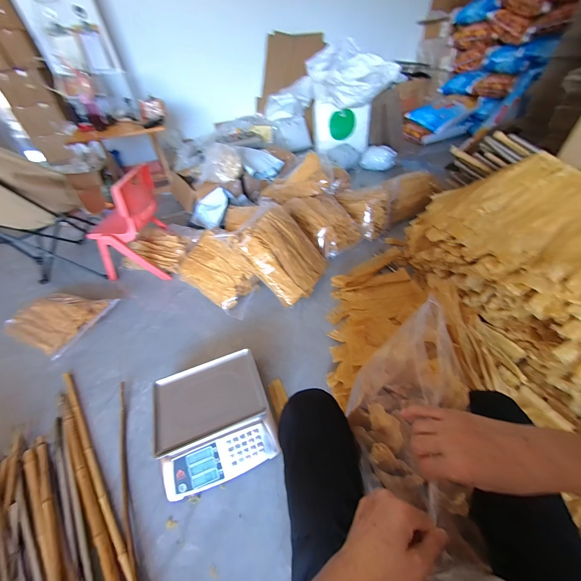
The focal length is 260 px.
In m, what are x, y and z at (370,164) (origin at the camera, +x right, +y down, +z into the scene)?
(0.629, -0.993, 2.036)

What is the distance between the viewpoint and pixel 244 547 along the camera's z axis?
2.133 feet

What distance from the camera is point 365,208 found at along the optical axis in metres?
1.39

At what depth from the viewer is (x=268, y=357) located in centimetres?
100.6

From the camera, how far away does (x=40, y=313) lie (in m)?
1.13

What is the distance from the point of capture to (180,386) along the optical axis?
2.635 feet

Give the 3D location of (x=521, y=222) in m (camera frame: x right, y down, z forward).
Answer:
(0.719, -0.212, 0.808)

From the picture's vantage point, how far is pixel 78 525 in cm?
67.5

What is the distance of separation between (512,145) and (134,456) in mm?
1645

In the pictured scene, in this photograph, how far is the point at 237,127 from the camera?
7.177 feet

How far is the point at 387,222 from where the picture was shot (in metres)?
1.45

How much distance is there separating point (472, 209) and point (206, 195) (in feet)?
4.46

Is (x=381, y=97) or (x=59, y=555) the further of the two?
(x=381, y=97)

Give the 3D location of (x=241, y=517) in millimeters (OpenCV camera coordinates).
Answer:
(-132, 606, 689)

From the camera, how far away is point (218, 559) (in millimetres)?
638

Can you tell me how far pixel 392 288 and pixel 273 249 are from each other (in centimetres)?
55.8

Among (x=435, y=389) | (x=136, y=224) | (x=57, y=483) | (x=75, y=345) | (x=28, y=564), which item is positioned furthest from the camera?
(x=136, y=224)

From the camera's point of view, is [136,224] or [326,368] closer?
[326,368]

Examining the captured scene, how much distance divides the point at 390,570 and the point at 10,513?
100.4 cm

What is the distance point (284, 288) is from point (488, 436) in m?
0.89

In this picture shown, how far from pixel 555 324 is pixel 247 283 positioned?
1.05 metres

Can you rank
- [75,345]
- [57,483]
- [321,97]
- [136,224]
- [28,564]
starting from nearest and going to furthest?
[28,564] → [57,483] → [75,345] → [136,224] → [321,97]

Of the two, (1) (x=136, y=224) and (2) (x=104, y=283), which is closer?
(1) (x=136, y=224)
